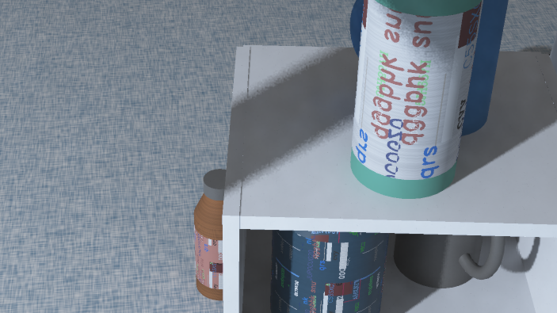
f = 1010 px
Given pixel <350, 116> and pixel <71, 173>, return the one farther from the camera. My answer is pixel <71, 173>.
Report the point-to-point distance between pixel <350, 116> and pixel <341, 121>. Roughly 0.9 cm in a straight line.
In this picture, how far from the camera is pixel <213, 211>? 91.3 cm.
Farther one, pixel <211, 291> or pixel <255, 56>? Looks like pixel <211, 291>.
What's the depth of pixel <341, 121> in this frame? 69.7 cm.
